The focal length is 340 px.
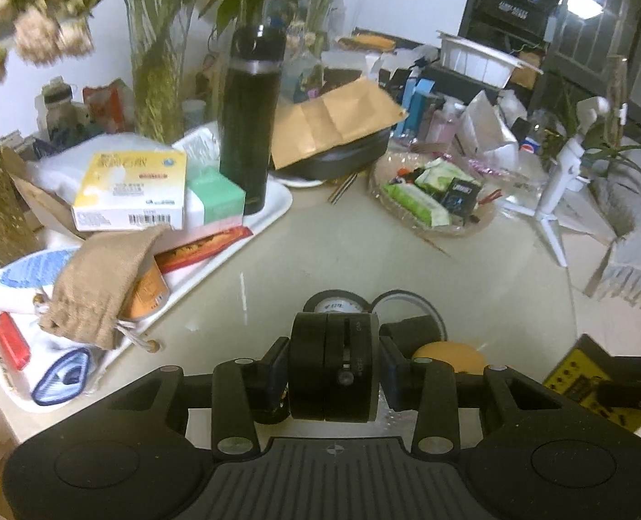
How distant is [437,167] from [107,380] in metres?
0.584

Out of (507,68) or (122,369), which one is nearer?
(122,369)

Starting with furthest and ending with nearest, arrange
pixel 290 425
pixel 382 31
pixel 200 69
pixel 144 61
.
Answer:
1. pixel 382 31
2. pixel 200 69
3. pixel 144 61
4. pixel 290 425

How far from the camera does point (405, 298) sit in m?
0.332

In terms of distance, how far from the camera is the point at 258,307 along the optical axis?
33.7cm

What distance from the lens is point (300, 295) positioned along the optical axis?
0.357 metres

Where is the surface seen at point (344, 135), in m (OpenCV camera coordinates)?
(0.033, -0.175, 0.456)

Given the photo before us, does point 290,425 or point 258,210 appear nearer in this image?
point 290,425

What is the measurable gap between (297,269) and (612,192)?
1.817m

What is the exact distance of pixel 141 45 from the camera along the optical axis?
0.314 metres

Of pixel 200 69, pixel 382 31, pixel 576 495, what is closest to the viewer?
pixel 576 495

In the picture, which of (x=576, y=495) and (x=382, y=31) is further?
(x=382, y=31)

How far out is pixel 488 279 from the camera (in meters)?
0.428

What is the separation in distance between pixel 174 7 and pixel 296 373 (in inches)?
16.70

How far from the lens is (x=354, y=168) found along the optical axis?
52.5 centimetres

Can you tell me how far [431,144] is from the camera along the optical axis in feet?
2.060

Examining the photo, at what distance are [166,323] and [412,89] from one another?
2.284ft

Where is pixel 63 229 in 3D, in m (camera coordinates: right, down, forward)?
(-0.256, -0.032, 0.265)

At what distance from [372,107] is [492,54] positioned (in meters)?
0.510

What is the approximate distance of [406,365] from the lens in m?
0.106

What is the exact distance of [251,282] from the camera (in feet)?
1.180

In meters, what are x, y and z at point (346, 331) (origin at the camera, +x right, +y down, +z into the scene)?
(0.011, 0.031, 0.145)

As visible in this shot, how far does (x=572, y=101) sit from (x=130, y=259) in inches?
81.34
